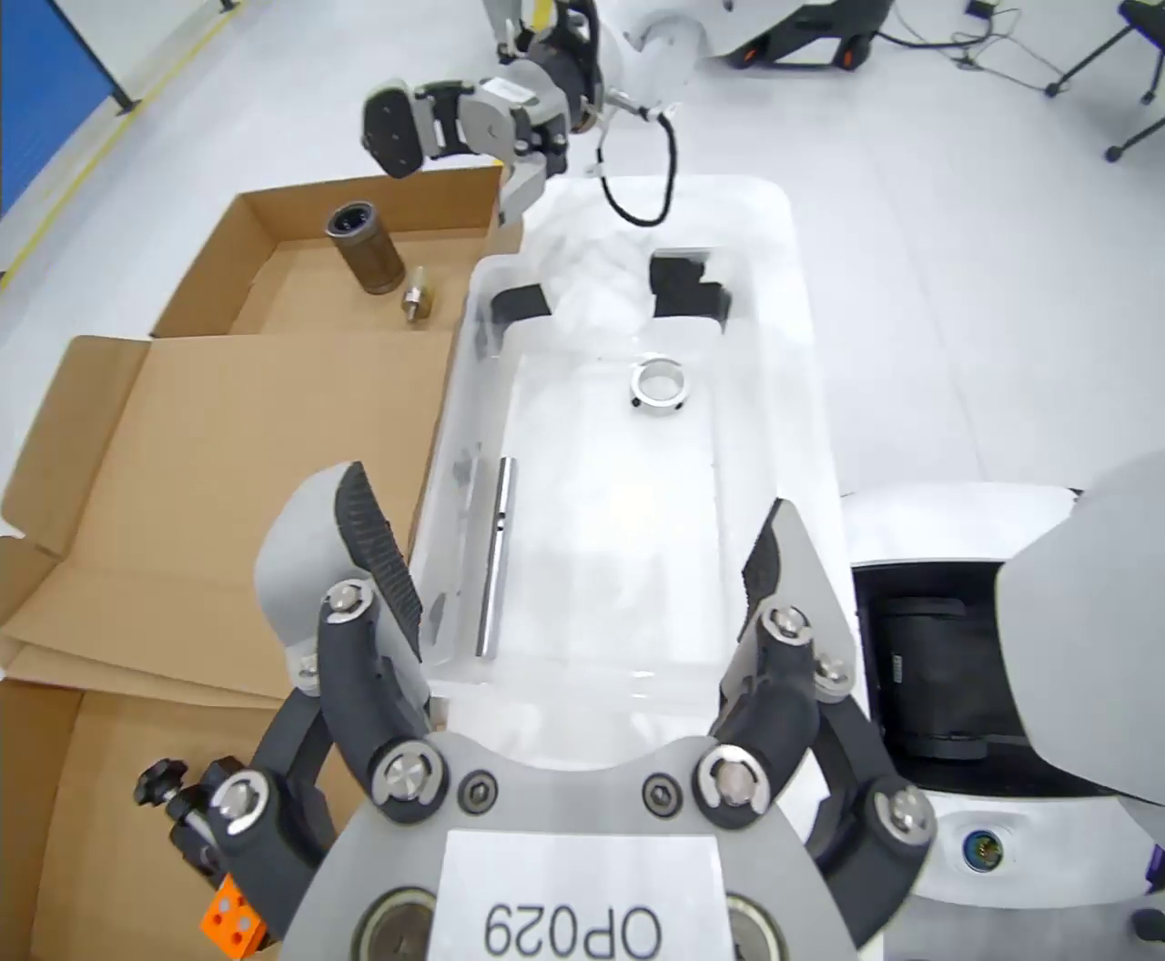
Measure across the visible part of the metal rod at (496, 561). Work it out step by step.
Actual size ~ 15.1 cm
Opposite edges: (485, 658), (510, 457)
Apparent size = sqrt((510 - 485)**2 + (658 - 457)**2) = 203 px
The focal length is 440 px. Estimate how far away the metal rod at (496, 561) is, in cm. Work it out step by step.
Depth = focal length * actual size / apparent size = 440 * 15.1 / 203 = 32.7 cm
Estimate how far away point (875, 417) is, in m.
1.074
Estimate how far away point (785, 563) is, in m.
0.098
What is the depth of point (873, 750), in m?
0.074
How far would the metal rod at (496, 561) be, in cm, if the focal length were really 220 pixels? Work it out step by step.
Depth = focal length * actual size / apparent size = 220 * 15.1 / 203 = 16.4 cm
